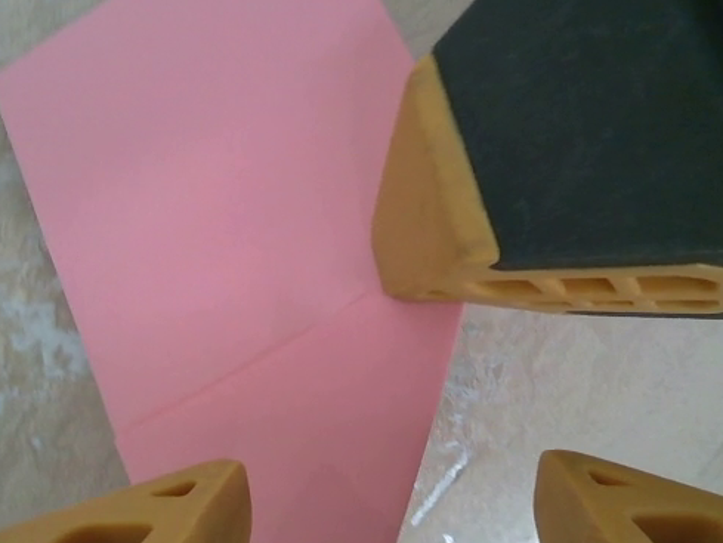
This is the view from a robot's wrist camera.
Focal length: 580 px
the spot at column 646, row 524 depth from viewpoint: 6.9 centimeters
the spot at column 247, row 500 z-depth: 9.5 centimeters
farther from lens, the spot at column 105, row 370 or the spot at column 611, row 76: The spot at column 105, row 370
